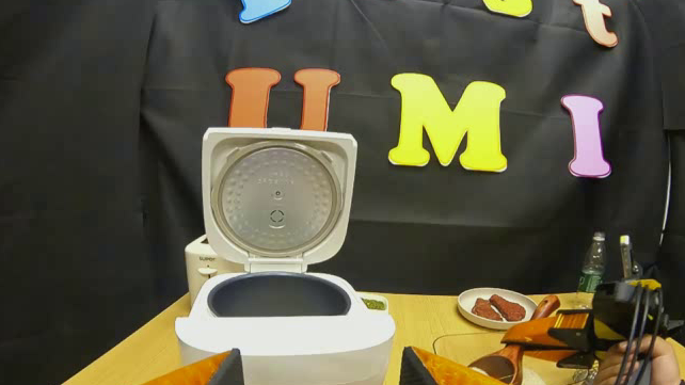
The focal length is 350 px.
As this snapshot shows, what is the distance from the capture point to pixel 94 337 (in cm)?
61.3

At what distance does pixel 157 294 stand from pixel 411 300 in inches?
27.21

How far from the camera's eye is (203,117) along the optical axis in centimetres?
82.1

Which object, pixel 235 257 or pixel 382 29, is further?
pixel 382 29

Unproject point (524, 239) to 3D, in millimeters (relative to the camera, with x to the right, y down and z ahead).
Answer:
(503, 141, 836)

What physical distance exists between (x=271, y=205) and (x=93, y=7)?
2.548ft

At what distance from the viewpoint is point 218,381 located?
4.06 inches

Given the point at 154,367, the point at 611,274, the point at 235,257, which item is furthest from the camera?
the point at 611,274

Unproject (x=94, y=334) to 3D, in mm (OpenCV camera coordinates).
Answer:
(-624, 398, 615)

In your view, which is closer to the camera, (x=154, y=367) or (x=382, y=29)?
(x=154, y=367)

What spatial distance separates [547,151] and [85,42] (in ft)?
4.103

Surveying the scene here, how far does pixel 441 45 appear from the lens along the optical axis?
2.718ft

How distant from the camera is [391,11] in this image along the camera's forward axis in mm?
818

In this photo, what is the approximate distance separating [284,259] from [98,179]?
54.6 centimetres

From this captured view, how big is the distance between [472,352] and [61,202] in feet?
2.952

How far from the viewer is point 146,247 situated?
0.805 m

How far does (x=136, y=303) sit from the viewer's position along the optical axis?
29.68 inches

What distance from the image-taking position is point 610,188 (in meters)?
0.799

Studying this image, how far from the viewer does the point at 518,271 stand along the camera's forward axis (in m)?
0.848

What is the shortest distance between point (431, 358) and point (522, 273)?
88.3cm

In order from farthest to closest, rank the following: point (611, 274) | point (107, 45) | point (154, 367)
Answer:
point (611, 274) → point (107, 45) → point (154, 367)

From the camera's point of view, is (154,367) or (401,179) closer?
(154,367)

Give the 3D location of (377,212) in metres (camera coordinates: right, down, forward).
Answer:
(0.087, 0.057, 0.843)
